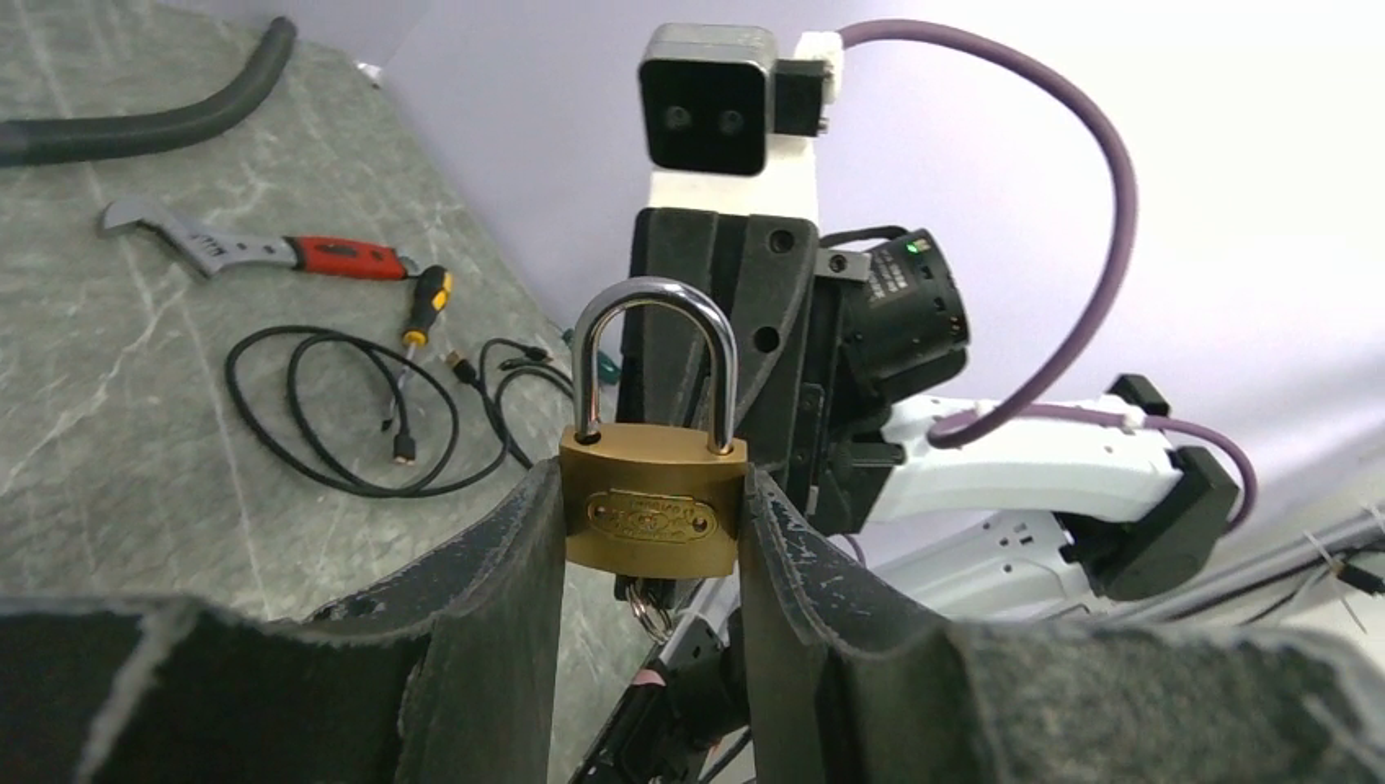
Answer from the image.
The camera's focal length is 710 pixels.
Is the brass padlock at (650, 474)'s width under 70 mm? yes
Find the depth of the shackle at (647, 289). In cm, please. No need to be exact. about 13 cm
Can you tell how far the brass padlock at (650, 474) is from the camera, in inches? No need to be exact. about 5 in
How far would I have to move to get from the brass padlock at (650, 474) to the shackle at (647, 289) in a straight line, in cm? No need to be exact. about 3 cm
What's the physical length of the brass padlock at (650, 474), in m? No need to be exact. about 0.06 m
